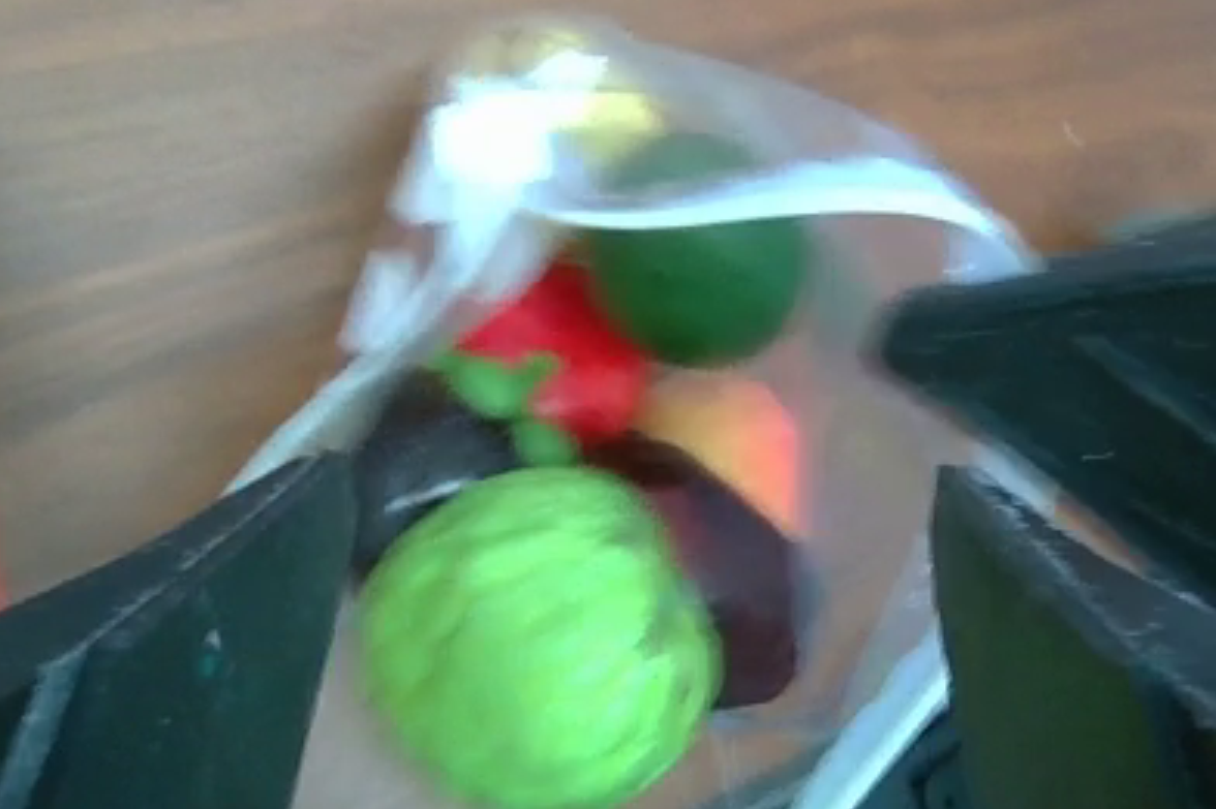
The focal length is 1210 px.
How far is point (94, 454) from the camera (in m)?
0.357
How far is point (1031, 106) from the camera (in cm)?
56.1
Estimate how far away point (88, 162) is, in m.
0.361
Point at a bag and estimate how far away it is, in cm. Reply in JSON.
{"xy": [479, 801], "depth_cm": 24.3}
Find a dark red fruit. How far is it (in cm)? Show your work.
Location: (733, 553)
Edges: (659, 442), (786, 684)
Size in the image = sqrt((786 - 659)^2 + (684 - 442)^2) = 273 px
Physical size ≈ 7.3 cm
Distance = focal length * physical size / size in the image = 1210 * 7.3 / 273 = 32.4 cm
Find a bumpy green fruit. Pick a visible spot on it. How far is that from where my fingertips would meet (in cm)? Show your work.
Where the fingertips would meet: pixel (635, 492), depth ≈ 14.8 cm
Bumpy green fruit: pixel (541, 646), depth ≈ 23.5 cm
Ahead = object depth - fingertip depth = 23.5 - 14.8 = 8.7 cm
Right of the fingertips ≈ -2.3 cm
Down from the fingertips ≈ 4.5 cm
Distance = sqrt(ahead^2 + right^2 + down^2) = sqrt(8.7^2 + (-2.3)^2 + 4.5^2) = 10.1 cm
